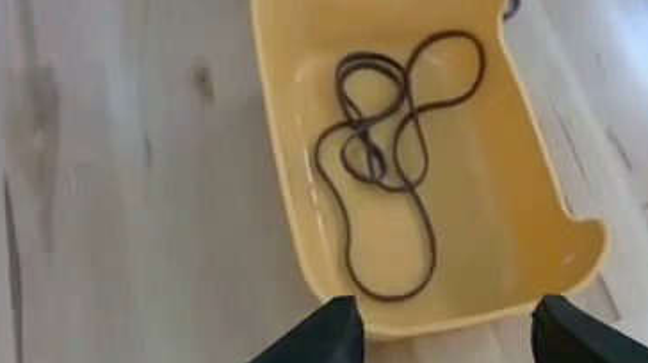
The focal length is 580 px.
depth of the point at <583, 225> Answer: 0.194m.
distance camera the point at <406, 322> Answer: 0.222m.
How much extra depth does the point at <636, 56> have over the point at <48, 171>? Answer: 0.041m.
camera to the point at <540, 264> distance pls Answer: 0.213m.
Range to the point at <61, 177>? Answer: 0.251m.
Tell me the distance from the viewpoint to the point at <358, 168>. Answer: 0.253m.
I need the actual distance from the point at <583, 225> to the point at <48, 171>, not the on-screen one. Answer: 0.210m.
